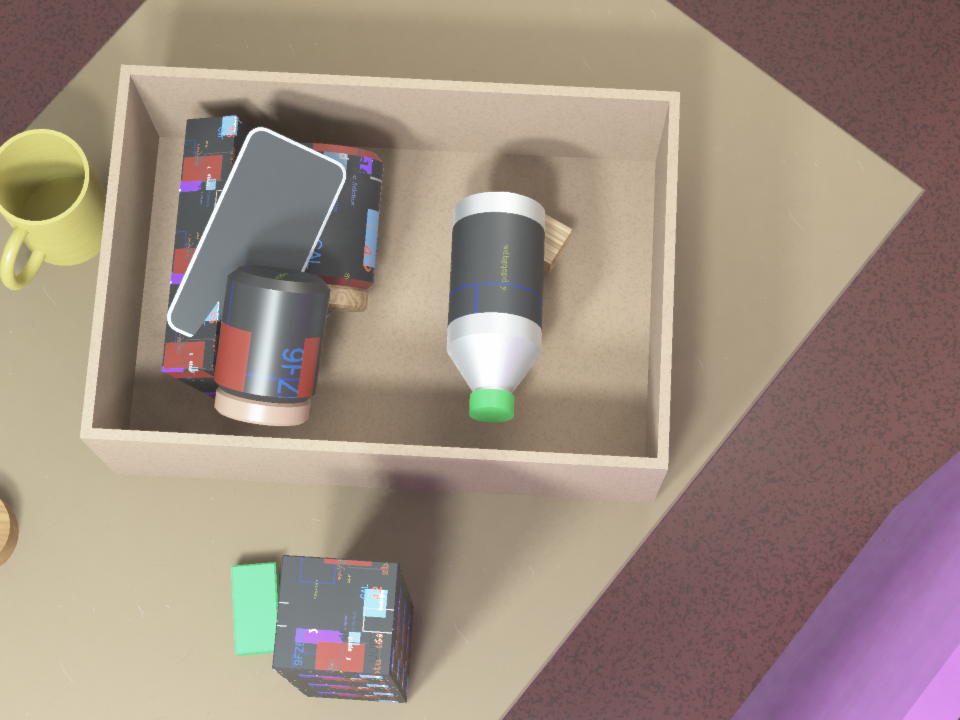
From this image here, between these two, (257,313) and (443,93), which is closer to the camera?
(257,313)

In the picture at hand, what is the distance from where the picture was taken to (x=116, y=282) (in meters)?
1.291

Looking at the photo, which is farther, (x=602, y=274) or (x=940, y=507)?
(x=940, y=507)

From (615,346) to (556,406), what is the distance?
61mm

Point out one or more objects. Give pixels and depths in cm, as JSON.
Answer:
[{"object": "phone", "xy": [258, 221], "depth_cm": 127.6}, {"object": "jar", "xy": [270, 345], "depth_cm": 121.7}]

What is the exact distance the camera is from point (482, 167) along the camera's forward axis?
1.405 m

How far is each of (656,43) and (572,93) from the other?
0.164 m

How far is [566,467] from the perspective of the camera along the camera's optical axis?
124.2cm

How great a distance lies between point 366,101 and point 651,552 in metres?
0.948

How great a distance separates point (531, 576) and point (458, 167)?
305 mm

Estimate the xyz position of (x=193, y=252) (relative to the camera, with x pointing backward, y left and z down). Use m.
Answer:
(-1.293, 0.193, -0.073)

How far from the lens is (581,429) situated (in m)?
1.356

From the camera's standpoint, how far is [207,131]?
131.4 cm

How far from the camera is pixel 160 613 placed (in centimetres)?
132.9

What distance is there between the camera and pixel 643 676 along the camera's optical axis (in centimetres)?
210.8

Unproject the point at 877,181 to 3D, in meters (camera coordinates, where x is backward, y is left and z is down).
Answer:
(-1.403, -0.291, -0.131)

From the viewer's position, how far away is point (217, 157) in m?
1.306

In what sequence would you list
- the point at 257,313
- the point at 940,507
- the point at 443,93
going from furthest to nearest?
1. the point at 940,507
2. the point at 443,93
3. the point at 257,313
